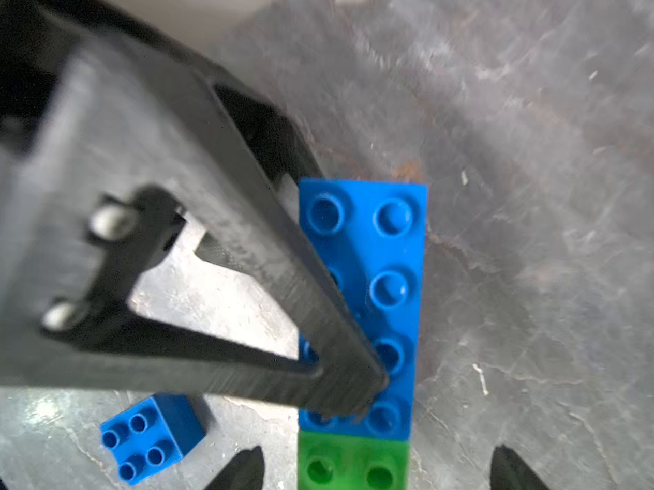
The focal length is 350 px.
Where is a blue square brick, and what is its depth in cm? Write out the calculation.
Location: (150, 435)
Opposite edges: (135, 404), (168, 466)
Size in pixels = sqrt((168 - 135)^2 + (466 - 404)^2) = 70 px
Real size: about 3.1 cm
Depth = focal length * real size / size in pixels = 350 * 3.1 / 70 = 15.5 cm
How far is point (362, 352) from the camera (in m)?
0.082
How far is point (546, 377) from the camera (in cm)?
16.8
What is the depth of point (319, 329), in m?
0.078
